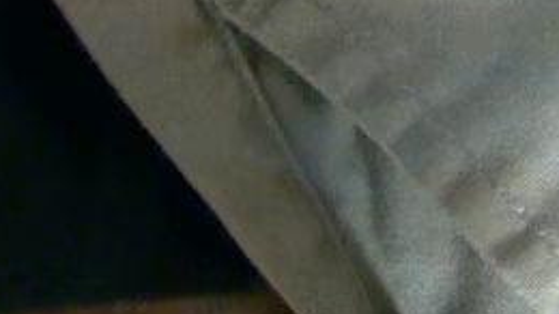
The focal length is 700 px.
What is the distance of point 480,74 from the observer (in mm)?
80

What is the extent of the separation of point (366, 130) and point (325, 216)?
0.48 inches

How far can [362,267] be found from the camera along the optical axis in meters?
0.089

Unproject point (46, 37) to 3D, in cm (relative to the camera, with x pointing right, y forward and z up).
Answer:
(-2.6, 8.3, 1.3)

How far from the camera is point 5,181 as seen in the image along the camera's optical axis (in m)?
0.084

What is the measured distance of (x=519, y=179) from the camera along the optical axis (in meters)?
0.083

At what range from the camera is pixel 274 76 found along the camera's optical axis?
8.2cm

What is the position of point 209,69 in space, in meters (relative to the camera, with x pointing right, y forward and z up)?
(-0.008, 0.081, 0.010)

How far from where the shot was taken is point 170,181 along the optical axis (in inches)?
3.58

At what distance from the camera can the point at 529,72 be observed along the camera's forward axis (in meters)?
0.080

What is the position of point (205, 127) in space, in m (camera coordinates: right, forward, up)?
(-0.008, 0.083, 0.003)

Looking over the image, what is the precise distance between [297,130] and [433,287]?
28 mm

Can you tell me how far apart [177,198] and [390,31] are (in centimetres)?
3.4

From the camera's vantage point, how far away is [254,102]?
3.23 inches

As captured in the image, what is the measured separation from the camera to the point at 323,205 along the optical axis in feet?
0.285

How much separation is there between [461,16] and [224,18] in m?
0.027

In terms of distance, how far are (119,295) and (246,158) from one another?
2.5cm
